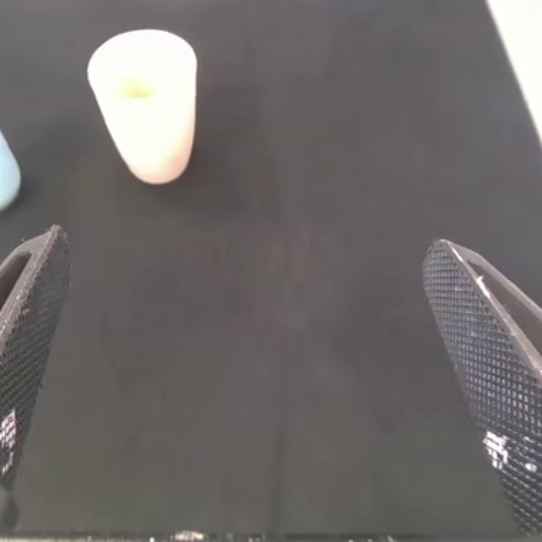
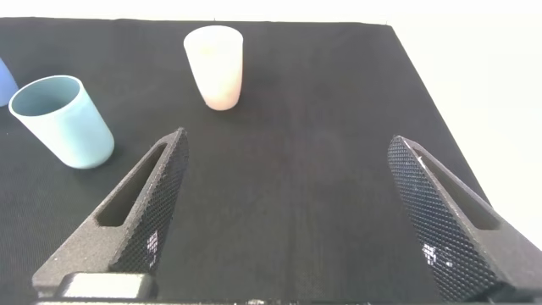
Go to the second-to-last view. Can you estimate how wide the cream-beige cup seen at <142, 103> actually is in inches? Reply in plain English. Looks like 2.8 inches.
